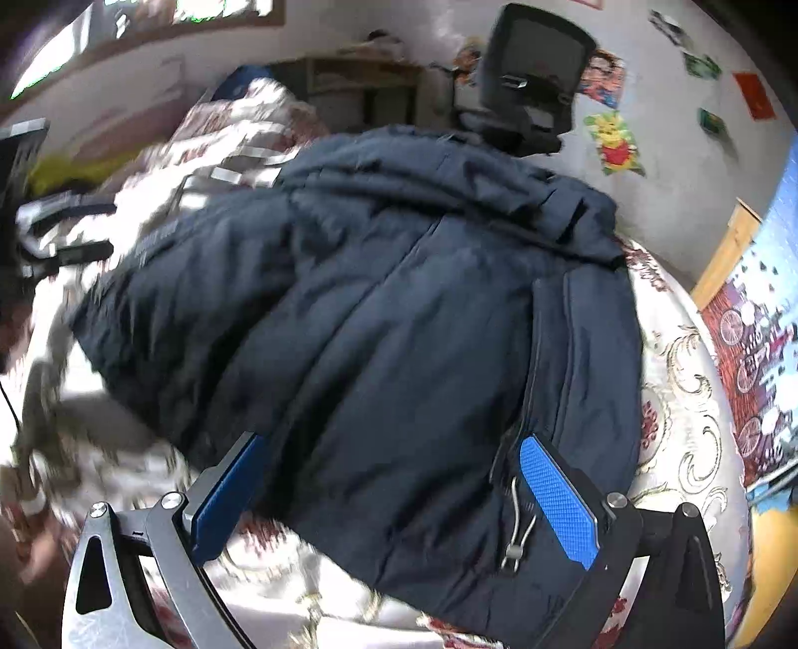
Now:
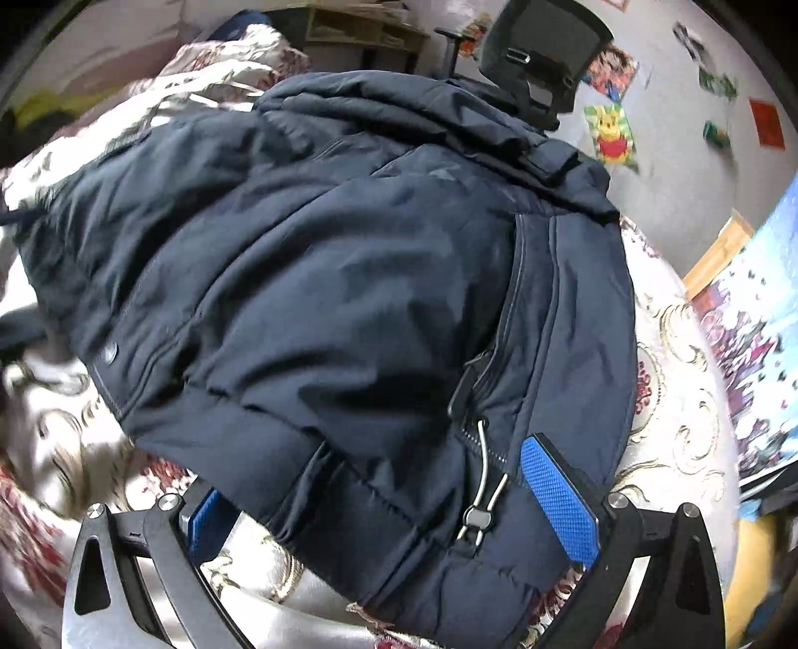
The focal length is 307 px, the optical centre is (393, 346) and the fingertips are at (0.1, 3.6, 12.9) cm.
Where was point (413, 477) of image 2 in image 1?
[457, 531]
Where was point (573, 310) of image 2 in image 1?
[587, 373]
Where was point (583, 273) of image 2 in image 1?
[595, 332]
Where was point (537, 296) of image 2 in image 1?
[554, 368]
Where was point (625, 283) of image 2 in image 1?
[633, 332]
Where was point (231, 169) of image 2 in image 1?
[279, 270]
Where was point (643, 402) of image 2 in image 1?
[650, 437]
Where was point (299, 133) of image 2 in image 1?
[332, 220]
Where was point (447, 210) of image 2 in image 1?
[475, 304]
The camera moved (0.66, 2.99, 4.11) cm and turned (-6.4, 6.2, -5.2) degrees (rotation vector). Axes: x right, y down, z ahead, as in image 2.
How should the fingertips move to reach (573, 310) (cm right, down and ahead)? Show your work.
Same point in image 1: (587, 373)
Lens distortion: too large to triangulate
Depth by eye: about 16.0 cm
Right of the camera: about 10.8 cm
Down from the camera: about -2.2 cm
Offset = (right, down, depth) - fingertips = (10.8, -2.2, 16.0) - (0.1, 3.6, 12.9) = (10.7, -5.8, 3.1) cm
Between the fingers? no
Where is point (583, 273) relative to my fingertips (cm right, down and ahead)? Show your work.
Same point in image 1: (595, 332)
Lens distortion: too large to triangulate
Depth by eye: about 18.1 cm
Right of the camera: about 13.4 cm
Down from the camera: about -5.1 cm
Offset = (right, down, depth) - fingertips = (13.4, -5.1, 18.1) - (0.1, 3.6, 12.9) = (13.3, -8.7, 5.2) cm
Between the fingers? no
